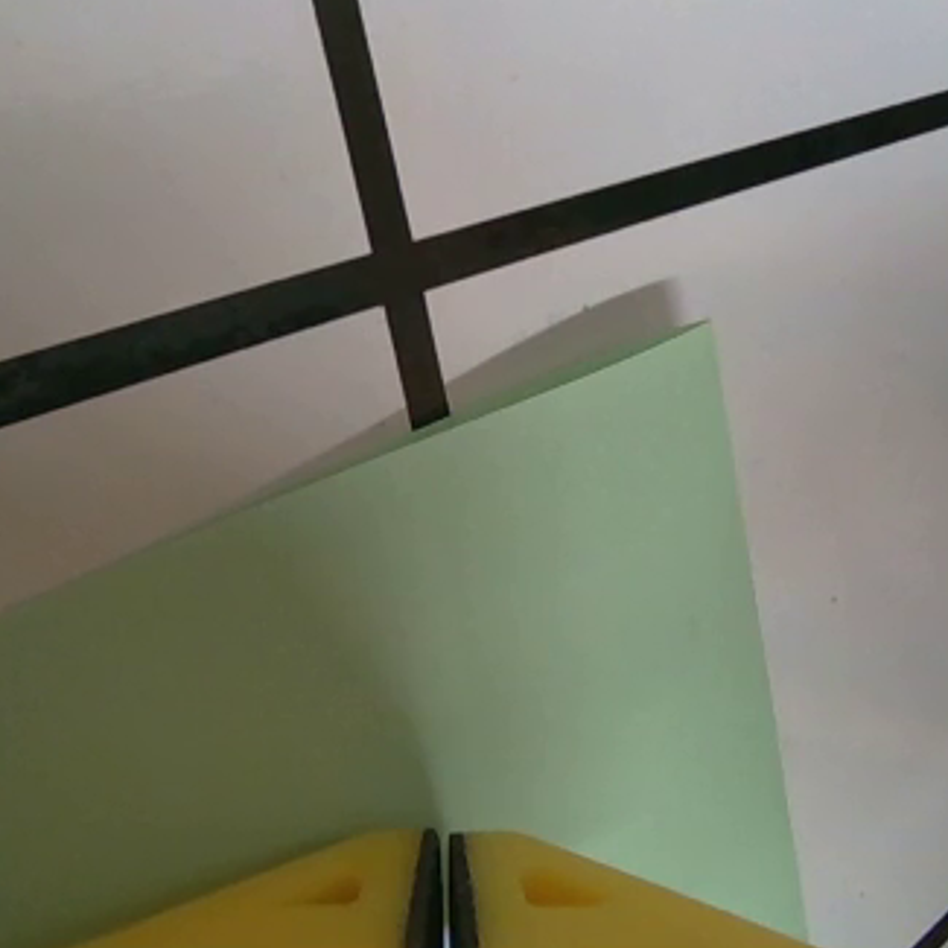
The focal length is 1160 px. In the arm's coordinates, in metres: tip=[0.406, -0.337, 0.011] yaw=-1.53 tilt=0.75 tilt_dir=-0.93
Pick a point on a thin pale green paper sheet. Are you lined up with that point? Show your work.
Thin pale green paper sheet: at (485, 628)
Where the gripper would land if it went straight down: (424, 871)
Offset right in the picture ~ 0.006 m
Offset up in the picture ~ 0.020 m
Picture right, in the arm's axes = (cos(yaw), sin(yaw)) = (cos(-1.53), sin(-1.53)) = (0.041, -0.999)
Picture up, in the arm's axes = (-sin(yaw), cos(yaw)) = (0.999, 0.041)
Move = offset right * picture right + offset up * picture up = 0.006 * (0.041, -0.999) + 0.020 * (0.999, 0.041) = (0.020, -0.005) m
New position = tip + move = (0.406, -0.337) + (0.020, -0.005) = (0.426, -0.342) m
Length of the move = sqrt(0.020**2 + (-0.005)**2) = 0.021 m
Lined up (within 0.02 m)? 0.021 >= 0.02, so no
